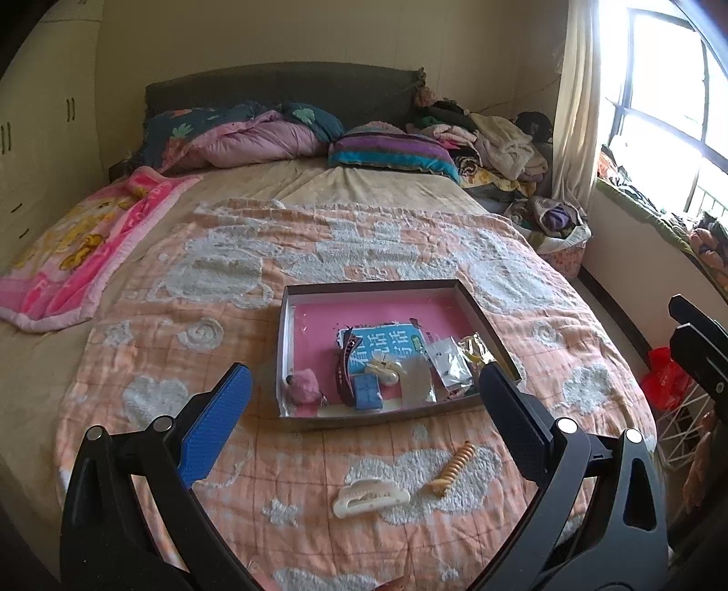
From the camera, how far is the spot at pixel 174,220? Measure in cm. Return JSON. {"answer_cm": 68.0}
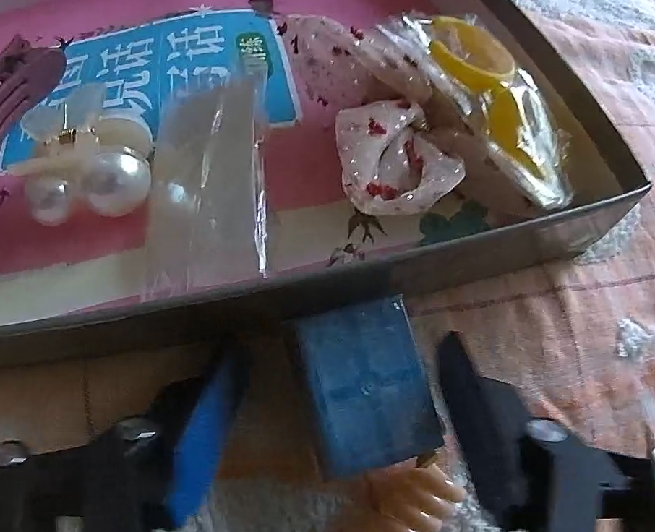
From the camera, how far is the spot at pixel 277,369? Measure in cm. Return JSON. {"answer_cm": 12.3}
